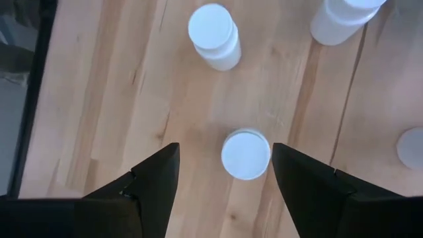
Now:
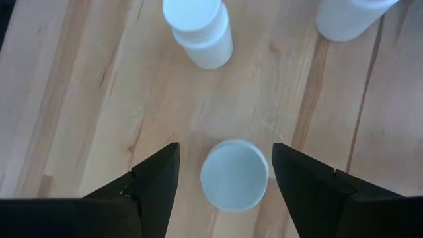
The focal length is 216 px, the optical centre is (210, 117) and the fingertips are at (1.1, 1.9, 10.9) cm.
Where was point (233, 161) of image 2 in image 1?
[245, 146]
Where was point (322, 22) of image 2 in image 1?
[315, 30]
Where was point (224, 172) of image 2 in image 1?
[238, 155]
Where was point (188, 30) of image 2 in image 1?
[208, 48]
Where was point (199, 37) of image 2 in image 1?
[216, 52]
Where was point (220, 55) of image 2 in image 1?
[231, 61]
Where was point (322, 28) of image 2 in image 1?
[315, 35]
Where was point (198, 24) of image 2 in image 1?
[216, 43]
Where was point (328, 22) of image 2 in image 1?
[319, 31]
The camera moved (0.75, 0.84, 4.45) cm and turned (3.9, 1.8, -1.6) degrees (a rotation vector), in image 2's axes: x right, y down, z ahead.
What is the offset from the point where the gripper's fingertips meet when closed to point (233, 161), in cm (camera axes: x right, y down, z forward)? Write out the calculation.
Match in image 1: (245, 146)
Lens distortion: small
Without the rotation = (245, 146) rotated by (-3.9, -1.8, 1.6) degrees = (237, 162)
Parallax in x = 237 - 233 = 4 px, too small to triangulate
Depth ≈ 11.1 cm
Right of the camera = (x - centre x) × depth / focal length = (233 - 210) × 11.1 / 216 = 1.2 cm
Down from the camera = (y - centre y) × depth / focal length = (161 - 117) × 11.1 / 216 = 2.3 cm
Offset = (right, down, depth) - fingertips = (1.2, 2.3, 11.1) - (1.1, 1.9, 10.9) = (0.1, 0.4, 0.2) cm
Is that point where the fingertips would close? yes
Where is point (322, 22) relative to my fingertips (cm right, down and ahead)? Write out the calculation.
Match in image 1: (315, 30)
Lens distortion: small
Without the rotation = (315, 30) rotated by (-3.9, -1.8, 1.6) degrees = (306, 50)
Parallax in y = 50 - 22 = 28 px
Pixels from centre = 50 - 117 = -67 px
Depth = (focal length × move down - pixels from centre × move ahead) / parallax = (216 × 0.84 - (-67) × 4.45) / 28 = (181.44 - (-298.15)) / 28 = 479.59 / 28 = 17.1 cm
Right of the camera ≈ 9.0 cm
Down from the camera ≈ -7.6 cm
Offset = (right, down, depth) - fingertips = (9.0, -7.6, 17.1) - (1.1, 1.9, 10.9) = (7.9, -9.5, 6.2) cm
Is that point where the fingertips would close? no
